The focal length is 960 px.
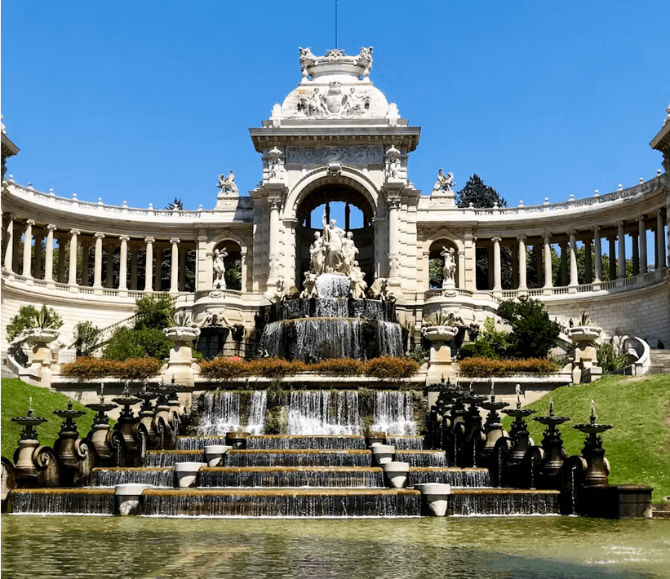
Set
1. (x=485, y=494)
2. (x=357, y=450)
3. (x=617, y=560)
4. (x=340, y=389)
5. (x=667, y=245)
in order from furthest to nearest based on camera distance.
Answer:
(x=667, y=245) > (x=340, y=389) > (x=357, y=450) > (x=485, y=494) > (x=617, y=560)

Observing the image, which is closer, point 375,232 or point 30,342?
point 30,342

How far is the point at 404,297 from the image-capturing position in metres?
71.1

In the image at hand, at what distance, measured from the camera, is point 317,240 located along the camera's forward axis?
67375mm

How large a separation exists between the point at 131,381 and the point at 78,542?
86.5 feet

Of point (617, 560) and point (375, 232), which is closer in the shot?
point (617, 560)

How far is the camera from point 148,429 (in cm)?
3575

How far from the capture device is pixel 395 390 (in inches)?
1762

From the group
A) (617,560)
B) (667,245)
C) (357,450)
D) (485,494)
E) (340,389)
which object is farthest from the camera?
(667,245)

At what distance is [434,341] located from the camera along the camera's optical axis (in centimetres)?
4812

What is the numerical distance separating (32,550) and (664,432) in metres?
22.2

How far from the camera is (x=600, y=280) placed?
252 feet

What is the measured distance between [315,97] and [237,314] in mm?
21028

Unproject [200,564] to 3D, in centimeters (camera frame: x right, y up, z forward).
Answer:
(-238, -487, 1697)

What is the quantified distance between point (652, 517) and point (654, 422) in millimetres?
10309

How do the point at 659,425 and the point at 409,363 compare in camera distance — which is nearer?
the point at 659,425

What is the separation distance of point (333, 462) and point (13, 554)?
48.2ft

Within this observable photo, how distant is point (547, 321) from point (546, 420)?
112 ft

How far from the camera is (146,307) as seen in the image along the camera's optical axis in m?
70.9

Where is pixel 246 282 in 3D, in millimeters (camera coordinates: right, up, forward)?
(-7129, 556, 76938)

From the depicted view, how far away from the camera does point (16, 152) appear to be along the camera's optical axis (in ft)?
238

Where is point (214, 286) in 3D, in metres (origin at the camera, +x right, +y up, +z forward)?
(-8.84, 0.21, 70.25)

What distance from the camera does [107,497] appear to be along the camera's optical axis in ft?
85.7
